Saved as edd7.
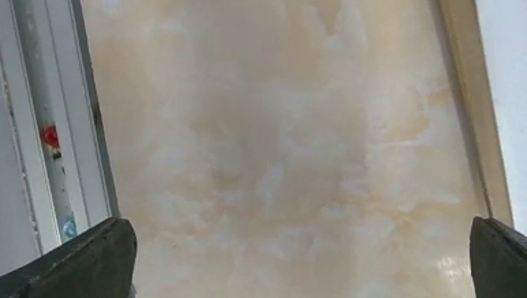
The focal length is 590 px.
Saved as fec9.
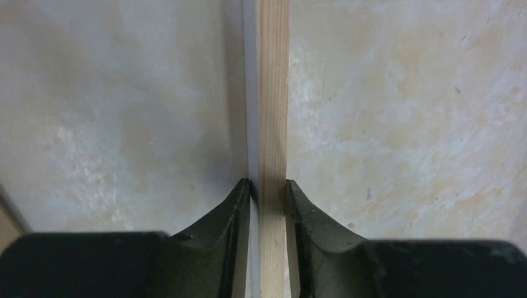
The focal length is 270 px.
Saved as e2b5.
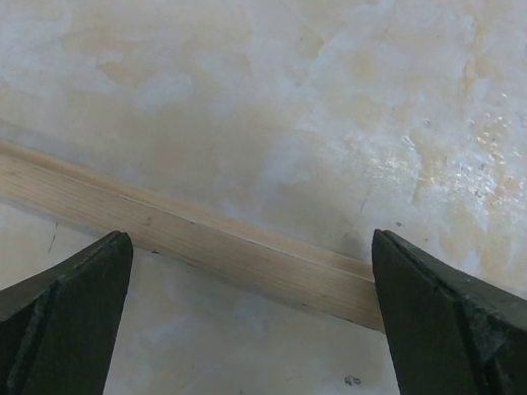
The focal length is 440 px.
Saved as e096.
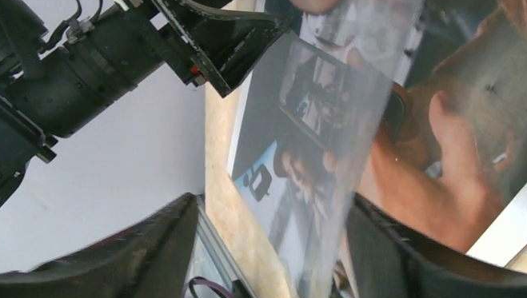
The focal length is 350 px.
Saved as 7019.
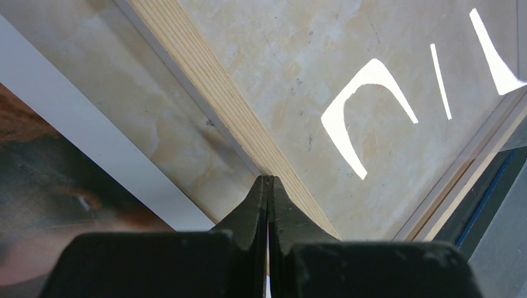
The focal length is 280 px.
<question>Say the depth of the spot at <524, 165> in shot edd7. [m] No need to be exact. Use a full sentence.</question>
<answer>The estimated depth of the spot at <524, 165> in shot edd7 from the camera is 0.19 m.</answer>
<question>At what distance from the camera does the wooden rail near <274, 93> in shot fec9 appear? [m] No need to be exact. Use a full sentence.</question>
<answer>The estimated depth of the wooden rail near <274, 93> in shot fec9 from the camera is 0.13 m.</answer>
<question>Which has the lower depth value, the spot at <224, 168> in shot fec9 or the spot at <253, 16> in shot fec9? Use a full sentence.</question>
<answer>Depth-wise, of the spot at <224, 168> in shot fec9 and the spot at <253, 16> in shot fec9, the nearer is the spot at <253, 16> in shot fec9.</answer>
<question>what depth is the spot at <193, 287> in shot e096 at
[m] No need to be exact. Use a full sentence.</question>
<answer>The spot at <193, 287> in shot e096 appears at a camera distance of 0.52 m.</answer>
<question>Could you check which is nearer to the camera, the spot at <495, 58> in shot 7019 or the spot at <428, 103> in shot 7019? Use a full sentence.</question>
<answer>Out of the spot at <495, 58> in shot 7019 and the spot at <428, 103> in shot 7019, closest to the camera is the spot at <428, 103> in shot 7019.</answer>
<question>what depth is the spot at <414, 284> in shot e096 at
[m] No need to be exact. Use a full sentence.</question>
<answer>The z-distance from the camera to the spot at <414, 284> in shot e096 is 0.07 m.</answer>
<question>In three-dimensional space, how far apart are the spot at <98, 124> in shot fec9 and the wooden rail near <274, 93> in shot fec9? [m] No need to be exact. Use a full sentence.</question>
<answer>Measured point to point, the spot at <98, 124> in shot fec9 and the wooden rail near <274, 93> in shot fec9 are 0.08 m apart.</answer>
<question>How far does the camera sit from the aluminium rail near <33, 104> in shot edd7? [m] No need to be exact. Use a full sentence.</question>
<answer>Relative to the camera, the aluminium rail near <33, 104> in shot edd7 sits at a depth of 0.26 m.</answer>
